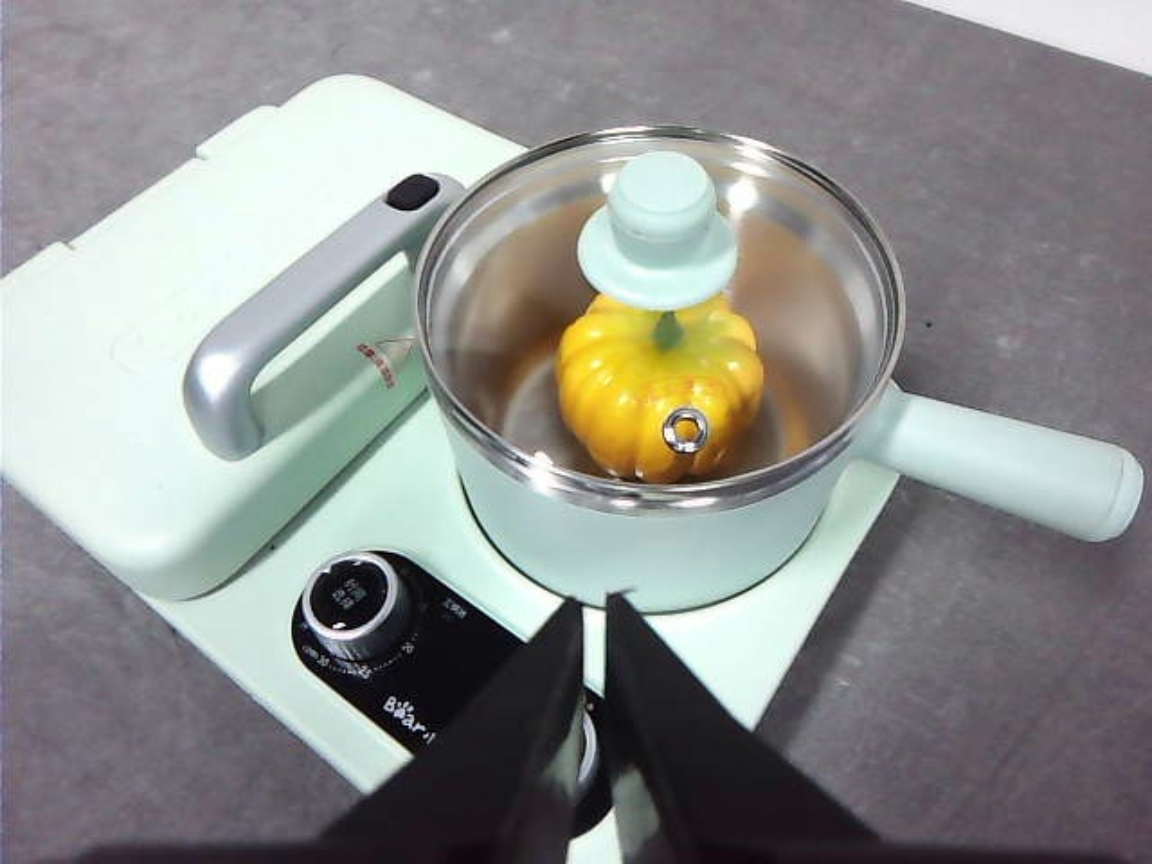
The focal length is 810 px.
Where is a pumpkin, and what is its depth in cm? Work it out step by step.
Position in the image: (641, 373)
Opposite edges: (558, 389), (762, 389)
Apparent size = 762 - 558 = 204 px
Physical size ≈ 7.6 cm
Distance from the camera = focal length · physical size / apparent size = 810 · 7.6 / 204 = 30.2 cm
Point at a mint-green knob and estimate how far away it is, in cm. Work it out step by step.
Position in the image: (657, 247)
Opposite edges: (625, 301), (708, 175)
Apparent size = √((708 - 625)² + (301 - 175)²) = 151 px
Physical size ≈ 4.3 cm
Distance from the camera = focal length · physical size / apparent size = 810 · 4.3 / 151 = 23.1 cm
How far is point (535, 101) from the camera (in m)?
0.57
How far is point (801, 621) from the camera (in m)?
0.30
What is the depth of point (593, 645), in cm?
29.2
